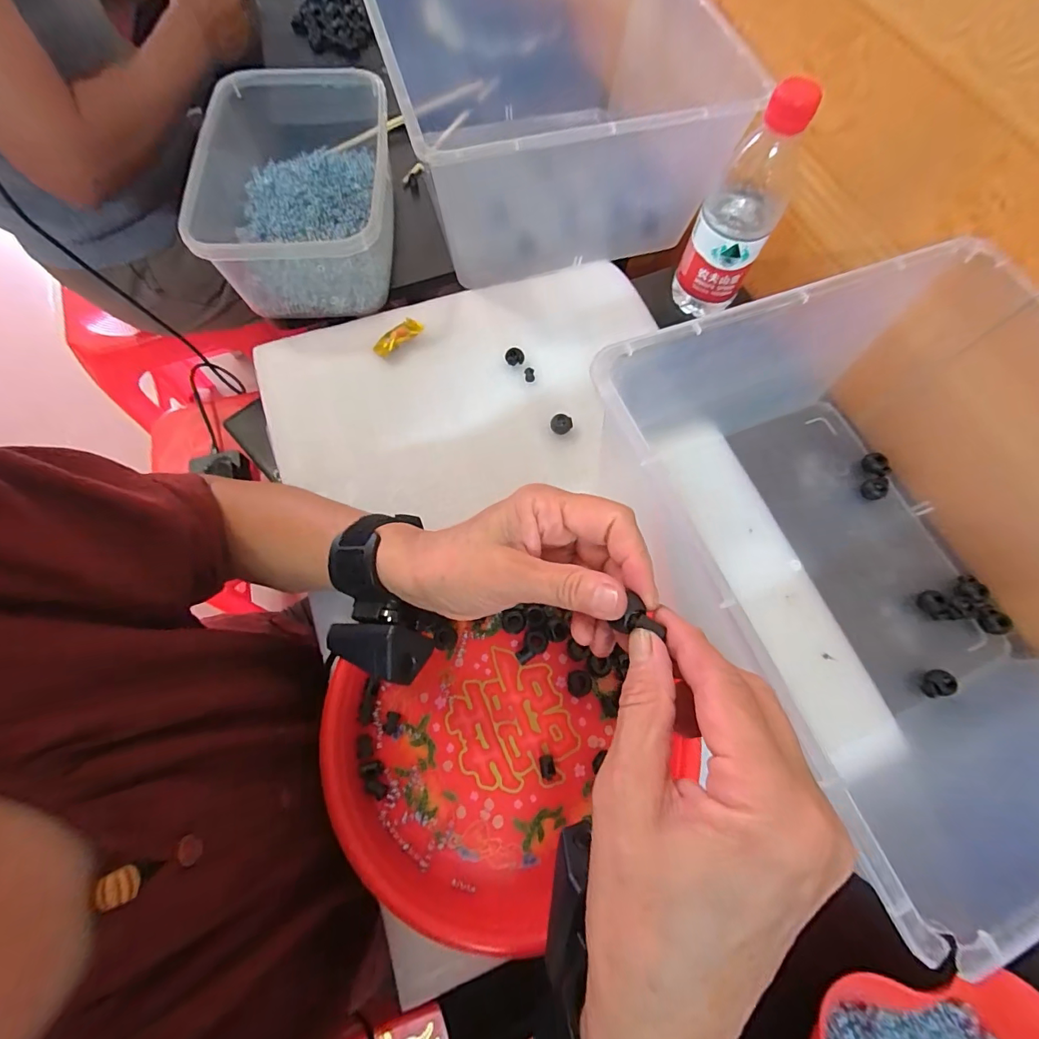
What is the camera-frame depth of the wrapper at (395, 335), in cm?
42.5
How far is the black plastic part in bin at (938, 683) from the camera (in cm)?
33.1
